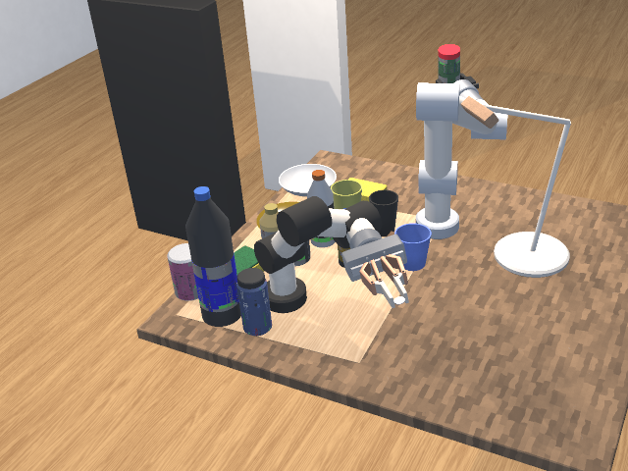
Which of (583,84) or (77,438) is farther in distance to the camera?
(583,84)

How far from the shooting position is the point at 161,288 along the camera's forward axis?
10.212ft

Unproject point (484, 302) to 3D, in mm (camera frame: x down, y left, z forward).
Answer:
(144, -364, 1728)

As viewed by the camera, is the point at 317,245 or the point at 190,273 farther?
the point at 317,245

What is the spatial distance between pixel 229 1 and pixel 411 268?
4.676m

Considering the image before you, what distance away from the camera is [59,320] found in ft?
9.820

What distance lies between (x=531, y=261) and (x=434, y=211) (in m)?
0.255

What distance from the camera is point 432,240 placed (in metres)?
1.934

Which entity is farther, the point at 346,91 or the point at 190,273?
the point at 346,91

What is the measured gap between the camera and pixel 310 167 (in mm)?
2218

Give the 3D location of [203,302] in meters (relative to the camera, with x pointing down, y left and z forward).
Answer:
(0.141, 0.231, 1.696)

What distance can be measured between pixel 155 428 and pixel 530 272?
1.320 meters

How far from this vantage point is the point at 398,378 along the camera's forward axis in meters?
1.556

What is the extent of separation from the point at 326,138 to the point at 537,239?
5.491 ft

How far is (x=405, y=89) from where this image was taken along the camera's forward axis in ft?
14.777

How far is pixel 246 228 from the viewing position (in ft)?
6.679

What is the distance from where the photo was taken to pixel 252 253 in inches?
73.62

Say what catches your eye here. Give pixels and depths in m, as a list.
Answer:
- cup (414, 244): 1.782 m
